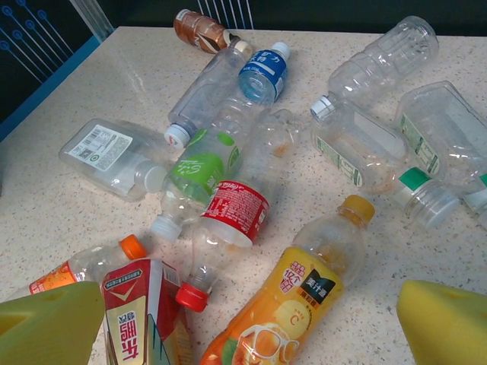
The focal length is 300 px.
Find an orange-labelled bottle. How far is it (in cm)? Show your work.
Location: (269, 332)
Endpoints: (272, 273), (324, 314)
Size in pixels = √((324 - 272)² + (314 - 273)²) = 66 px
True size ≈ 5.2 cm
Depth = focal length × true size / size in pixels = 300 × 5.2 / 66 = 23.6 cm
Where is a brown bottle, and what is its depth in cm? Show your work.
Location: (196, 30)
Endpoints: (198, 47), (211, 19)
Size in pixels = √((211 - 198)² + (47 - 19)²) = 31 px
True size ≈ 5.3 cm
Depth = focal length × true size / size in pixels = 300 × 5.3 / 31 = 51.3 cm
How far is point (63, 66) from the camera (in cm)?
70.5
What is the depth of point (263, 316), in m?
0.233
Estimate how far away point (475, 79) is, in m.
0.382
